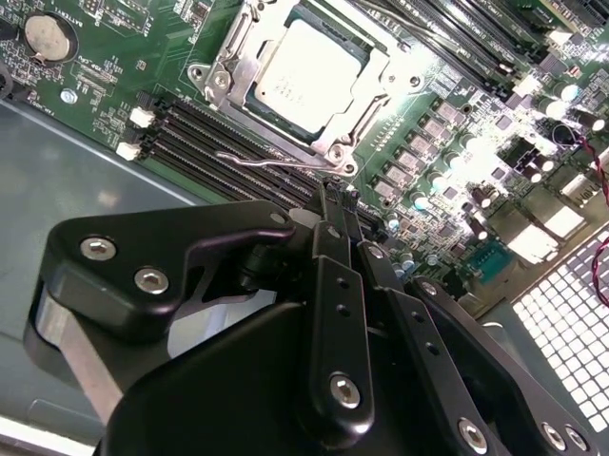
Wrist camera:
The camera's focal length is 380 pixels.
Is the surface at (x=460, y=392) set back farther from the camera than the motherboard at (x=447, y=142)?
No.
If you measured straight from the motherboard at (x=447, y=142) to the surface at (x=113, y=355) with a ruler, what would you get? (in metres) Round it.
Around 0.19 metres.
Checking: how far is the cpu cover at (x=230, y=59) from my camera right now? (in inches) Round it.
It's about 7 inches away.
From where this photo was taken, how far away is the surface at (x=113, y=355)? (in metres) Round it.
The camera is 0.07 metres from the surface at (x=113, y=355).
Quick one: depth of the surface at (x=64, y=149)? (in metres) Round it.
The camera is 0.20 metres from the surface at (x=64, y=149).
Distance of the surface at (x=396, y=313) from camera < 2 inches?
No.
